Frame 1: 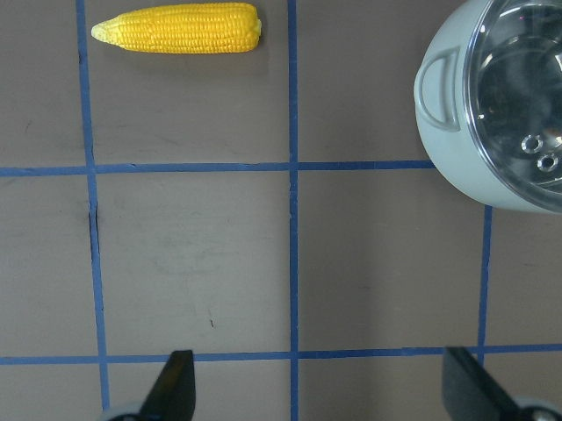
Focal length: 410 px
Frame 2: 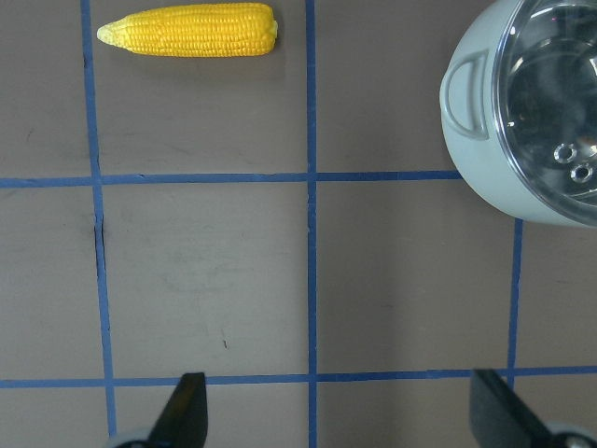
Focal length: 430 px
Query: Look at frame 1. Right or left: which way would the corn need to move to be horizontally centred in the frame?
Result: right
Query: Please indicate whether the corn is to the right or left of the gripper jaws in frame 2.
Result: left
